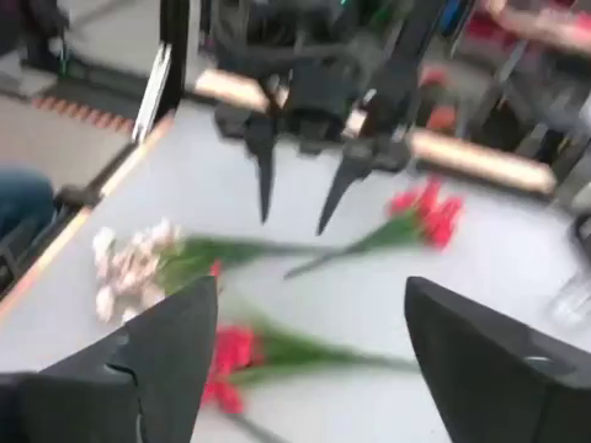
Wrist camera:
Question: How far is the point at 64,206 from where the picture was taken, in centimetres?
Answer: ~47.9 centimetres

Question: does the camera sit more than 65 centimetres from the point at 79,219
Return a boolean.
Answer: False

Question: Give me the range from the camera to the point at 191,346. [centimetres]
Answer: ~8.0 centimetres

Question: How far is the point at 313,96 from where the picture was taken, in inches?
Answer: ~12.7 inches

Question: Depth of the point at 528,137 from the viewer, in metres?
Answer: ~2.070 metres

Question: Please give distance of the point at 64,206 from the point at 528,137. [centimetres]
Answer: ~220.2 centimetres

